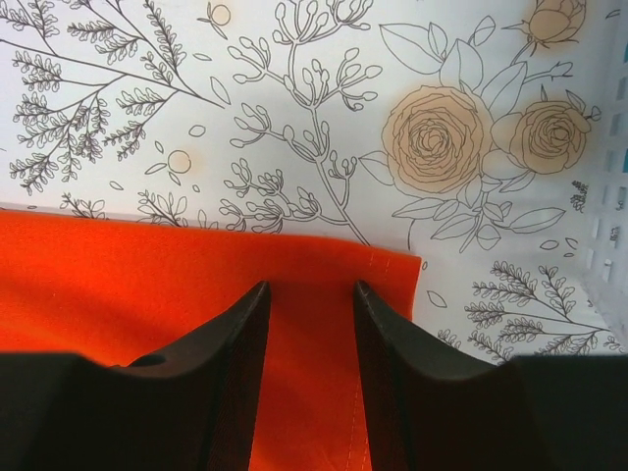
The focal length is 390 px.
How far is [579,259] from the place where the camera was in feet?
0.481

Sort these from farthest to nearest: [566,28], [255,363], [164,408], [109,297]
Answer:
[109,297]
[566,28]
[255,363]
[164,408]

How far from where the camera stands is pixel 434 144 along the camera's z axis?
5.56 inches

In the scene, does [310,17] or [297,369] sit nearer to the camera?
[310,17]

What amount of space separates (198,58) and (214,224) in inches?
2.41

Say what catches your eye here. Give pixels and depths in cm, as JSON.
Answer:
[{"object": "stitched hem", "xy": [383, 270], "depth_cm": 15.0}]

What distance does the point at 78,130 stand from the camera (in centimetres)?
14.7

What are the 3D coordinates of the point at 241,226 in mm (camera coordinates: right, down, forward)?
(-28, -5, 151)

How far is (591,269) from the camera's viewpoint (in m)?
0.146

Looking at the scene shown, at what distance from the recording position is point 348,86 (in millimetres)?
139

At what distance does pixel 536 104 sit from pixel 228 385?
5.40 inches

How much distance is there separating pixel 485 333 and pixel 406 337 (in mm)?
81

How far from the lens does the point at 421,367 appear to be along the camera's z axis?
6.9 centimetres

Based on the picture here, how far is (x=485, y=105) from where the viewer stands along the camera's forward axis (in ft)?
0.451

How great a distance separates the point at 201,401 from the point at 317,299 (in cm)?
9.4

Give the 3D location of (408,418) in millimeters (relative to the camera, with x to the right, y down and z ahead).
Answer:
(15, 28, 60)

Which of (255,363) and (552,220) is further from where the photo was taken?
(552,220)

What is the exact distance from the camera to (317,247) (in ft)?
0.491
